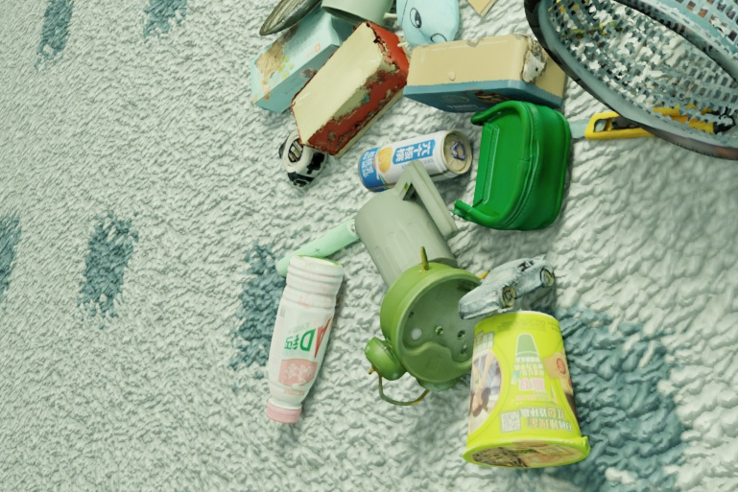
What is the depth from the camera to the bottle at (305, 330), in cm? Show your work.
Edges: (320, 258), (278, 421)
Real size across the line of sight ≈ 20.3 cm
Size in the image = √((320 - 278)² + (421 - 258)²) = 168 px
Focal length ≈ 880 px
Distance = focal length · real size / size in the image = 880 · 20.3 / 168 = 106.3 cm
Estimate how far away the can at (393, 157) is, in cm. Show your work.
Edges: (359, 173), (472, 148)
Real size across the line of sight ≈ 13.2 cm
Size in the image = √((472 - 359)² + (173 - 148)²) = 116 px
Distance = focal length · real size / size in the image = 880 · 13.2 / 116 = 100.1 cm
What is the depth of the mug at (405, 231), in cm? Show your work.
Edges: (403, 171), (455, 264)
Real size across the line of sight ≈ 11.5 cm
Size in the image = √((455 - 403)² + (264 - 171)²) = 107 px
Distance = focal length · real size / size in the image = 880 · 11.5 / 107 = 94.6 cm
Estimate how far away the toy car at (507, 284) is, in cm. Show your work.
Edges: (460, 315), (547, 262)
Real size across the line of sight ≈ 9.6 cm
Size in the image = √((547 - 460)² + (315 - 262)²) = 102 px
Distance = focal length · real size / size in the image = 880 · 9.6 / 102 = 82.8 cm
